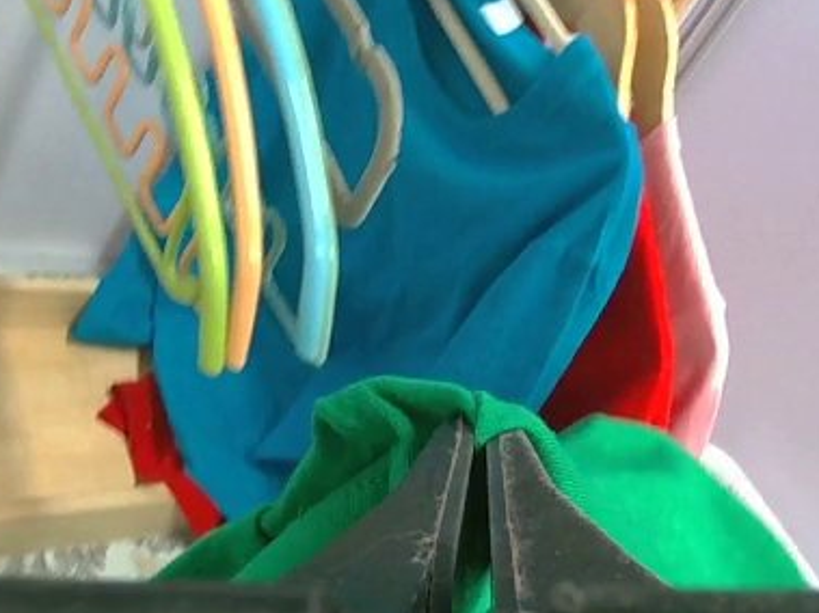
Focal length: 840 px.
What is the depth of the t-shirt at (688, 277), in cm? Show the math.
Physical size ≈ 21.7 cm
Opposite edges: (674, 121), (704, 444)
Apparent size = sqrt((704 - 674)^2 + (444 - 121)^2) = 324 px
Distance from the camera = focal length * physical size / apparent size = 840 * 21.7 / 324 = 56.3 cm
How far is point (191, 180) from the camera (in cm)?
32.5
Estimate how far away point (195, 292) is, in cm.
34.2
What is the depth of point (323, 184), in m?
0.347
